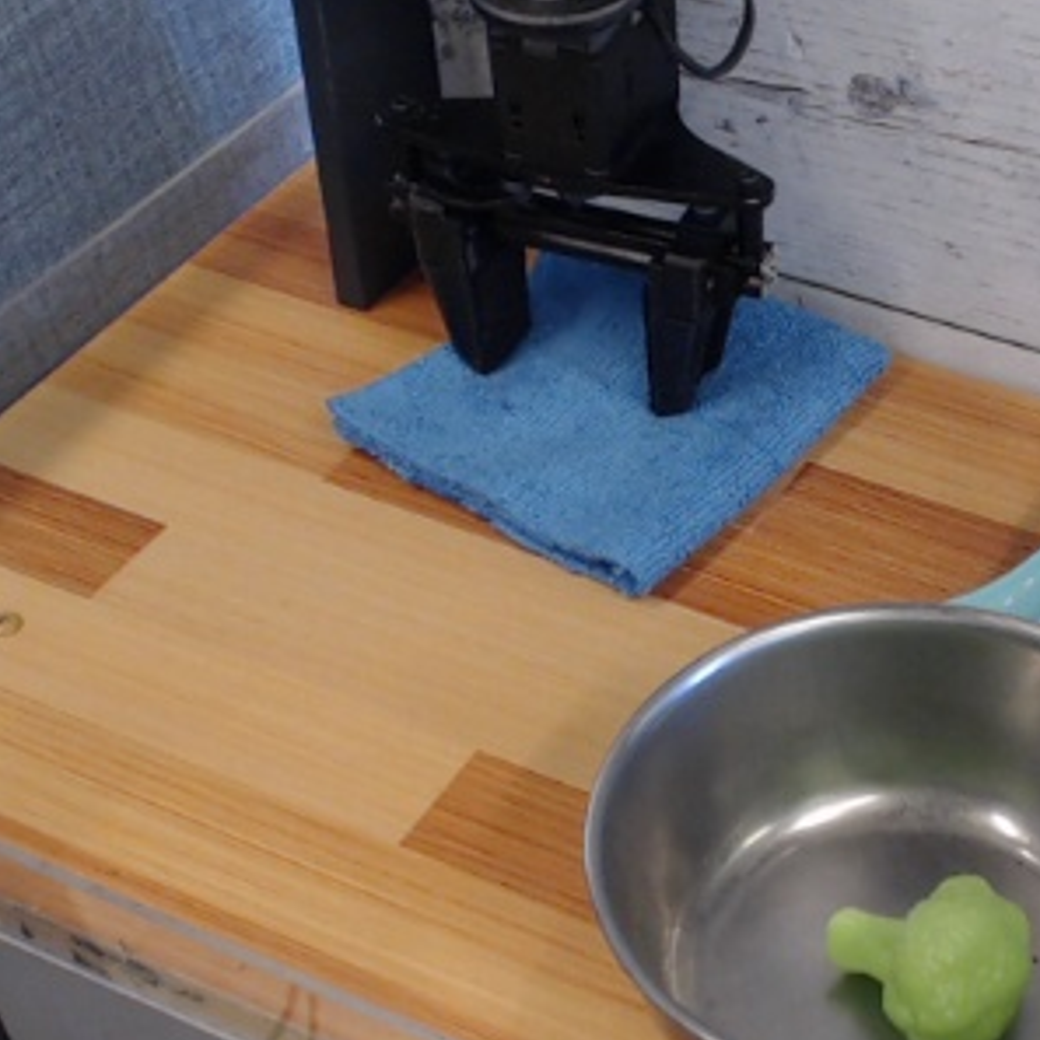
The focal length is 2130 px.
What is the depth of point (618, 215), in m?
0.53
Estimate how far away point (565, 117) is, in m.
0.50
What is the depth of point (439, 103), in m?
0.54
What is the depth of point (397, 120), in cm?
53.0
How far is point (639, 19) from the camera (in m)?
0.51
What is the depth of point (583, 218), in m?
0.53
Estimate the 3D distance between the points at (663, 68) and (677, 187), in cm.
3.7
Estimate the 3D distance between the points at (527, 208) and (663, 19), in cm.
5.8
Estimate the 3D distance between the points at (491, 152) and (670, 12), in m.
0.06
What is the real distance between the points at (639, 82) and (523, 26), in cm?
4.3
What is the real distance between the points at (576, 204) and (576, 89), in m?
0.04
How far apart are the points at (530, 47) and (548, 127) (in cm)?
2.1
